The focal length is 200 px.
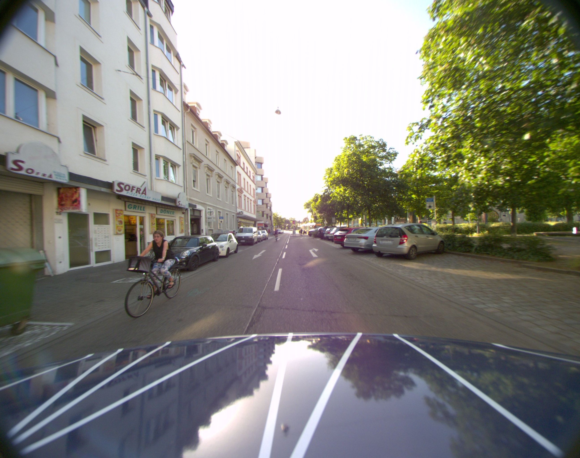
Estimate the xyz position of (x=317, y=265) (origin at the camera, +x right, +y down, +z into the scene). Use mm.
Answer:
(1209, 1582, 9445)

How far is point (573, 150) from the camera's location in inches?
303

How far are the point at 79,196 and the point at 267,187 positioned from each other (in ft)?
232

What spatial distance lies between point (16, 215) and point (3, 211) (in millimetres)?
489

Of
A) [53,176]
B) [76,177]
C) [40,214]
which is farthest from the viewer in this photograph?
[76,177]

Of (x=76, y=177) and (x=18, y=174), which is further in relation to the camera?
(x=76, y=177)

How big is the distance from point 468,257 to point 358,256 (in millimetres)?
4807

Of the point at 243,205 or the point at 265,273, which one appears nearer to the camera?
the point at 265,273

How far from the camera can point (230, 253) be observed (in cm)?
1290

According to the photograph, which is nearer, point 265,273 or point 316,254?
point 265,273

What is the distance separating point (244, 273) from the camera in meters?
8.29

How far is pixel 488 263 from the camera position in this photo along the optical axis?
313 inches

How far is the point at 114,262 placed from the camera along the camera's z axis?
973 cm

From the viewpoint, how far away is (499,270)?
7032 mm

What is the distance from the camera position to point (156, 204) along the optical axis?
11155 mm

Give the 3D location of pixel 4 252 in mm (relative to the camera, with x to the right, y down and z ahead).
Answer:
(-10237, 766, 7270)

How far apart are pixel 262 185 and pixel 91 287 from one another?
2418 inches

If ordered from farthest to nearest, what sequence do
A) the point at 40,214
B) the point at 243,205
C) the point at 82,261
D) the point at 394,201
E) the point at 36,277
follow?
the point at 243,205 → the point at 394,201 → the point at 82,261 → the point at 40,214 → the point at 36,277

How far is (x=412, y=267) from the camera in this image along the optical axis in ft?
26.5

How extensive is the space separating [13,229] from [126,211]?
3.88 meters

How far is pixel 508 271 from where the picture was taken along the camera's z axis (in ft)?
22.0

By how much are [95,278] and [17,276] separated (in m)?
5.16

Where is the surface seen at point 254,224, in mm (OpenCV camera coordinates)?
(-8779, -1640, 48523)
